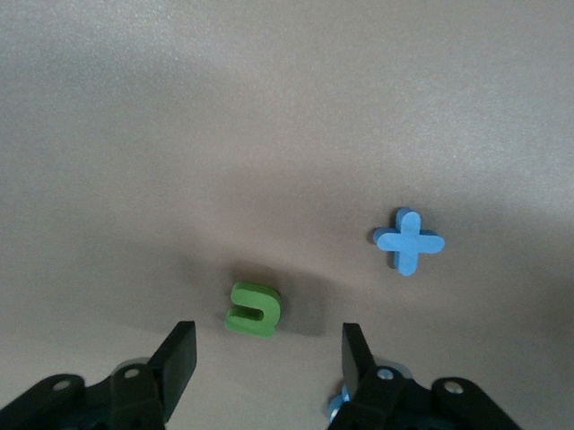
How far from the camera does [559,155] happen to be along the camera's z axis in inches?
5.92

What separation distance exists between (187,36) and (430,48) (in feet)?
0.315

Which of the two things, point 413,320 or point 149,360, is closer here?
point 149,360

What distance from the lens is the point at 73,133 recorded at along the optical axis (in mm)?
144

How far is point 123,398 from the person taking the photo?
9.7 cm

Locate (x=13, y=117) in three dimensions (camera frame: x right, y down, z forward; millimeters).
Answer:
(-114, -42, 142)

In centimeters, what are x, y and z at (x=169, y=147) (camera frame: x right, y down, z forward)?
(-5.1, -3.0, 14.7)

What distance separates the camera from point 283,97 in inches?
5.58

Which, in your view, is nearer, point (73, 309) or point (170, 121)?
point (170, 121)

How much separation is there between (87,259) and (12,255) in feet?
0.112

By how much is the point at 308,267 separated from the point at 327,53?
0.092m

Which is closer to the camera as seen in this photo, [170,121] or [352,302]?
[170,121]

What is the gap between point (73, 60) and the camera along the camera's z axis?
136 millimetres

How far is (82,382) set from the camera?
0.349 ft

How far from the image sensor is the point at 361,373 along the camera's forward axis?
0.118m

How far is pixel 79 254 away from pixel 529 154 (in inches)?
8.13

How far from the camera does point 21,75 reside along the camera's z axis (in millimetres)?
138
